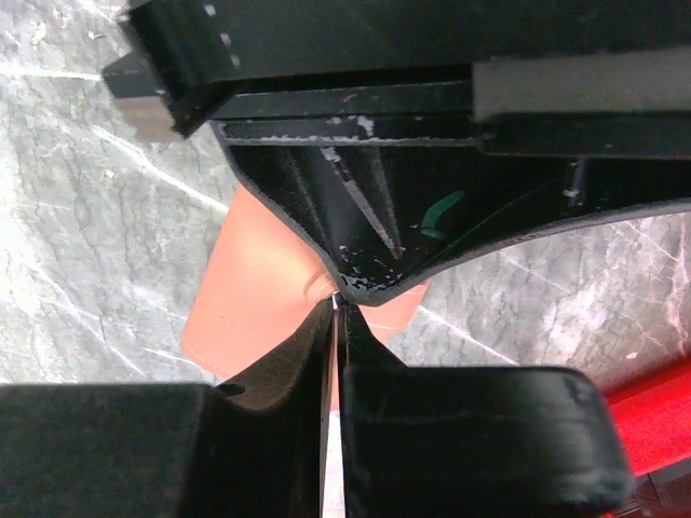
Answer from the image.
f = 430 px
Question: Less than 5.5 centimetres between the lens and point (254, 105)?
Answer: no

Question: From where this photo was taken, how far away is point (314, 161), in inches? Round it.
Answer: 4 inches

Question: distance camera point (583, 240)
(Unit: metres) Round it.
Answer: 0.18 metres

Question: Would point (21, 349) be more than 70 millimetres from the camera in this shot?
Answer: yes

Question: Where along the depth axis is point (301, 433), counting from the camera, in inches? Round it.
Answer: 3 inches

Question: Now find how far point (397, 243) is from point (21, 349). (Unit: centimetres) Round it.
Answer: 18 centimetres

